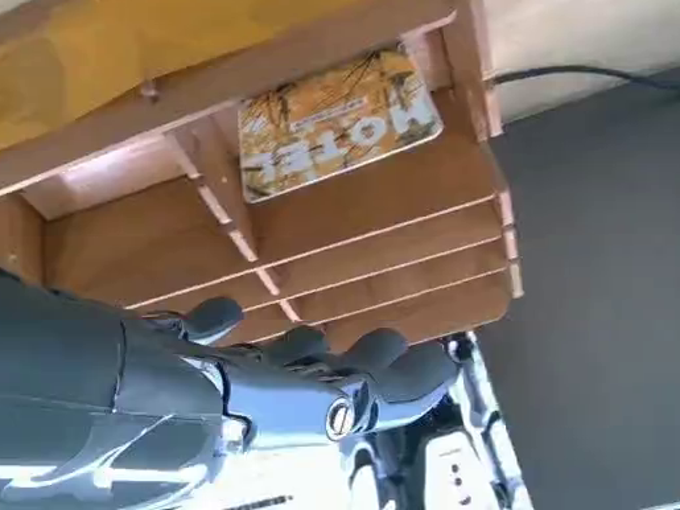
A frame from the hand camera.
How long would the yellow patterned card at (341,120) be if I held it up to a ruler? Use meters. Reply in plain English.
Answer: Judging from the image, the yellow patterned card at (341,120) is about 0.056 m long.
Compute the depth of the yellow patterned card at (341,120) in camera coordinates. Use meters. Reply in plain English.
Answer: In camera coordinates, the yellow patterned card at (341,120) has a depth of 0.159 m.
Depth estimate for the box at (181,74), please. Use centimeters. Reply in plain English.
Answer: The box at (181,74) is at a depth of 18.4 cm.
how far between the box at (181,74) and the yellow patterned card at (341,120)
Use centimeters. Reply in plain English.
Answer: As the crow flies, the box at (181,74) to the yellow patterned card at (341,120) is 5.9 cm.
